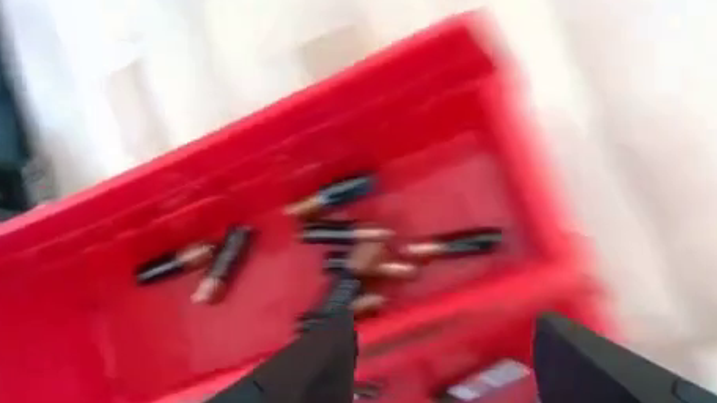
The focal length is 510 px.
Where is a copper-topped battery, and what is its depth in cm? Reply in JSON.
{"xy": [469, 241], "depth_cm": 26.7}
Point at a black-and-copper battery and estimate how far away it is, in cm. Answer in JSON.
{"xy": [192, 257], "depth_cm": 29.4}
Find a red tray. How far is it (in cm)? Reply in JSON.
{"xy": [52, 351], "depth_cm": 28.2}
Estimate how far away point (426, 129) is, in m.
0.26
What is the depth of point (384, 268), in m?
0.27
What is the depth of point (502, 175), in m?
0.27
